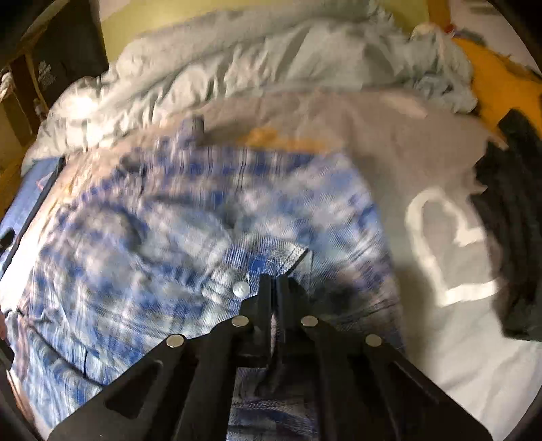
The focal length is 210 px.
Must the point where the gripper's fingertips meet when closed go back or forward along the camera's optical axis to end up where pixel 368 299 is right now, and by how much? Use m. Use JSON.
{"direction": "back", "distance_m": 0.020}

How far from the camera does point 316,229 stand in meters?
0.15

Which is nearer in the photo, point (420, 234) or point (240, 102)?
point (420, 234)

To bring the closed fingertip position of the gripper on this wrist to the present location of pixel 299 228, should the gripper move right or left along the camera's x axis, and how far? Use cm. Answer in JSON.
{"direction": "right", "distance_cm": 2.1}

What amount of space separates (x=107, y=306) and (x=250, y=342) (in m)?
0.13

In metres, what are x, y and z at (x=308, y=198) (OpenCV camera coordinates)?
(0.033, -0.023, 0.172)

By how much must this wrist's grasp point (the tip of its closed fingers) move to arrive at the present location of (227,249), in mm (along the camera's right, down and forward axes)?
(-30, -21, 12)

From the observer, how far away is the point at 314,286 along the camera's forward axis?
0.403ft

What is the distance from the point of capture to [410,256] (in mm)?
129

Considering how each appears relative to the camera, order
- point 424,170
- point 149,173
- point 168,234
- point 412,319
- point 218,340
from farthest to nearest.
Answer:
1. point 149,173
2. point 424,170
3. point 168,234
4. point 412,319
5. point 218,340

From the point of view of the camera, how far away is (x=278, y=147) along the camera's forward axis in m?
0.25

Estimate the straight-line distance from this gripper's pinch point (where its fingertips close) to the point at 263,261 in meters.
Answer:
0.02

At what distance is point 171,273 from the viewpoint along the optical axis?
0.14 m

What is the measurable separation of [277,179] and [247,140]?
0.372 feet

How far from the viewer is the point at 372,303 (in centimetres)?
10.7

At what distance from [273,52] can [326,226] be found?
0.42m

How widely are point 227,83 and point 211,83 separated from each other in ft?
0.12

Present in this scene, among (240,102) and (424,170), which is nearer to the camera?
(424,170)

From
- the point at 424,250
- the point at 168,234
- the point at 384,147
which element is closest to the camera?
the point at 424,250

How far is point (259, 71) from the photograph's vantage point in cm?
35.3

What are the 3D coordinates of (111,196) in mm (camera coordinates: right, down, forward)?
(-245, -47, 253)

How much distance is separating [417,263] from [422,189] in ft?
0.28

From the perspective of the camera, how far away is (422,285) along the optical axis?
11.4cm

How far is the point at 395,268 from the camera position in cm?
12.7

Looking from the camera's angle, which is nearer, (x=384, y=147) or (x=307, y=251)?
(x=307, y=251)

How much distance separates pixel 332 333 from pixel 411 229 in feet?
0.41

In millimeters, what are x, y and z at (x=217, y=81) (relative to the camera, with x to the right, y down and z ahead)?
(-113, -314, 362)
